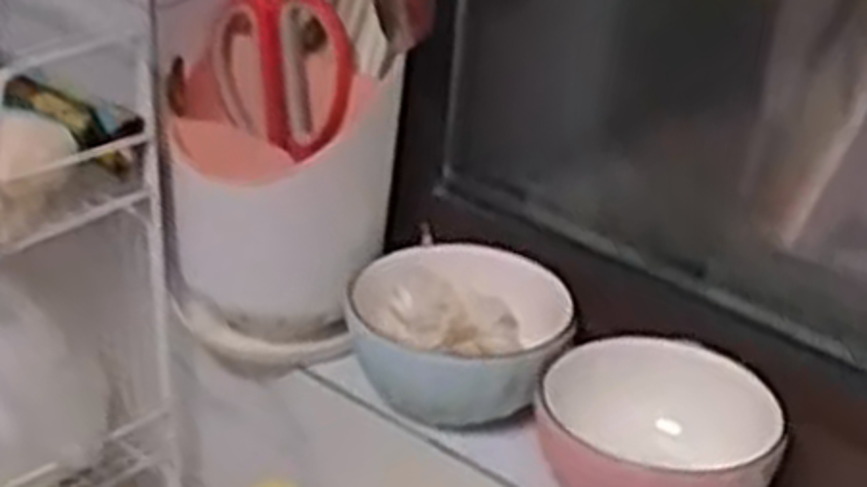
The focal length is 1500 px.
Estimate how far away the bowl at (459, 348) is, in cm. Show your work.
Edges: (349, 332), (575, 332)
True size ≈ 11.6 cm
Size in the image = 575 − 349 = 226 px
Distance from the camera = focal length × true size / size in the image = 1500 × 11.6 / 226 = 77.0 cm
